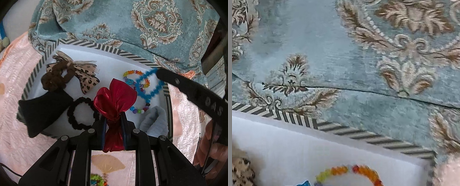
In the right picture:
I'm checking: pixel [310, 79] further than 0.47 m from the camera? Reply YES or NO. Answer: NO
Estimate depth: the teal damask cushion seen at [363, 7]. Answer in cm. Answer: Depth: 25.3 cm.
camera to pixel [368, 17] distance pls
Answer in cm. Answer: That's 25.6 cm.
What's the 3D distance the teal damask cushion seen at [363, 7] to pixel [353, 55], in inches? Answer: The distance is about 2.7 in.
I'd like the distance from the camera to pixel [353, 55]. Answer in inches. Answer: Approximately 10.9 in.
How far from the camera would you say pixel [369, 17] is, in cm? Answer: About 25.6 cm from the camera.
